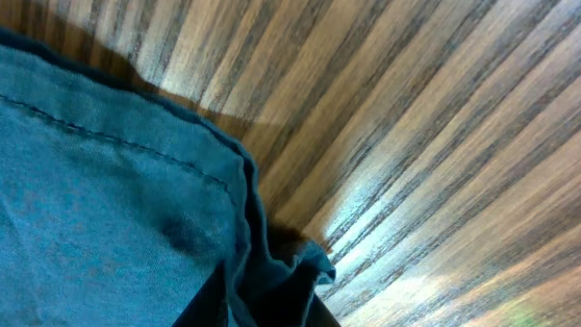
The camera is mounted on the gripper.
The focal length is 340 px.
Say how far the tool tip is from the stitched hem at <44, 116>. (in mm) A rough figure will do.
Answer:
It's 68 mm.
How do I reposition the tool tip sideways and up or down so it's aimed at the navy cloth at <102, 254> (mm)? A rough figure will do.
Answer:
It needs 43 mm to the left and 11 mm up.
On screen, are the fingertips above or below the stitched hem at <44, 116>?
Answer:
In the photo, the fingertips are below the stitched hem at <44, 116>.
